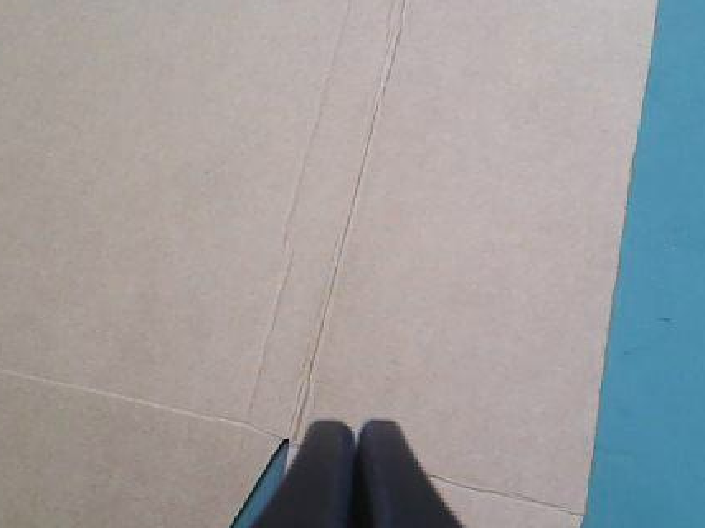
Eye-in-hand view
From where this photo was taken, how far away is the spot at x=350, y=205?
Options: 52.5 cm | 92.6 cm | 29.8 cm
29.8 cm
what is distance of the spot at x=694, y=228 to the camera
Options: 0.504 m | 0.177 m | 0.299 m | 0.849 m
0.299 m
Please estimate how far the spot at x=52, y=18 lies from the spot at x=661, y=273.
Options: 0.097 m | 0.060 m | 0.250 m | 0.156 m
0.250 m
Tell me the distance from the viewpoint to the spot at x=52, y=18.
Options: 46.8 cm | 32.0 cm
32.0 cm
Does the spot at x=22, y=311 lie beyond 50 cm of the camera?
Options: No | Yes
No
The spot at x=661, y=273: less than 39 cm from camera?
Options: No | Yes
Yes
